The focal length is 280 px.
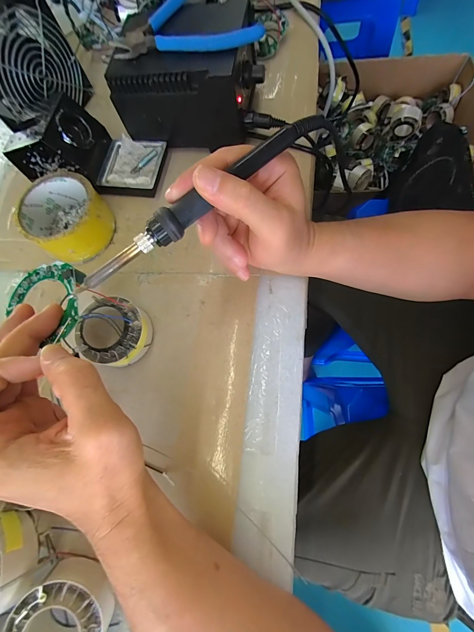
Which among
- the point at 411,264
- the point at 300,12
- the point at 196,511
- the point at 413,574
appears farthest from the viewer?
the point at 300,12

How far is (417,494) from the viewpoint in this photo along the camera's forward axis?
1.174 feet

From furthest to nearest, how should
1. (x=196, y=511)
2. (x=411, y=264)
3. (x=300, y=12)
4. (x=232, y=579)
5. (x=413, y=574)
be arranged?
(x=300, y=12) > (x=413, y=574) > (x=411, y=264) > (x=196, y=511) > (x=232, y=579)

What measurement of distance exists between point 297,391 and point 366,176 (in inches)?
26.08

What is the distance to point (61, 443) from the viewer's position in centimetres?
14.9

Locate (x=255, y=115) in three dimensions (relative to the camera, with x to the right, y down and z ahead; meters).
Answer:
(0.021, -0.220, 0.312)

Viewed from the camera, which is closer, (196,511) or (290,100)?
(196,511)

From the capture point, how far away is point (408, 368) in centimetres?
41.5

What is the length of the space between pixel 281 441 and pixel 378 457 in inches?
8.52

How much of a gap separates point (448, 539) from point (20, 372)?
442mm

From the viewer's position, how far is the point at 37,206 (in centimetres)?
32.0

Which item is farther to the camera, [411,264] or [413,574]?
[413,574]

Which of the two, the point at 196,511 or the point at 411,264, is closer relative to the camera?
the point at 196,511

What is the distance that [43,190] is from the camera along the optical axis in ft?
1.038

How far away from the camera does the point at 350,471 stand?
0.391 m

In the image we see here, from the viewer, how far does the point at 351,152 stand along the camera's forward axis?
0.784 metres

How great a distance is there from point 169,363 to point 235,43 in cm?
30.7

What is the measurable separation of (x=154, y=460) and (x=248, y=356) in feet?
0.419

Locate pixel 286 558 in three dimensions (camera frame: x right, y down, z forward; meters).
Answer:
(0.040, 0.198, 0.232)

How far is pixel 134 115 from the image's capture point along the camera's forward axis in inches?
12.54

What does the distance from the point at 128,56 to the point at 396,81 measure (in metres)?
0.915

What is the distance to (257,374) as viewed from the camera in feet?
0.894

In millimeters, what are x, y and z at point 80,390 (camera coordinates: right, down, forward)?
(-82, 39, 150)
